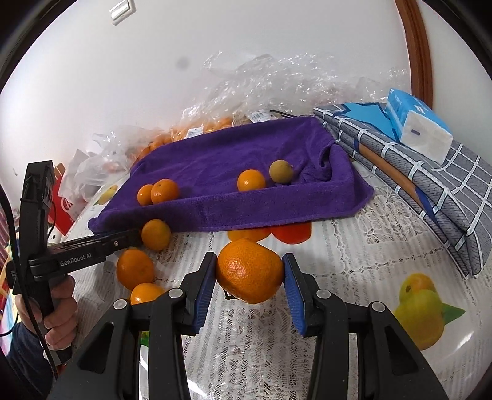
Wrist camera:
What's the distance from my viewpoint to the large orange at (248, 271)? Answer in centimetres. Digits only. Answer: 10.0
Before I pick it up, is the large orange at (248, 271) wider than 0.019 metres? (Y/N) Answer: Y
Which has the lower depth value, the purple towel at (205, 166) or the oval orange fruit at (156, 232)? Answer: oval orange fruit
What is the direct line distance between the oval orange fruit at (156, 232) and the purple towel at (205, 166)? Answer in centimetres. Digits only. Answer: 16.1
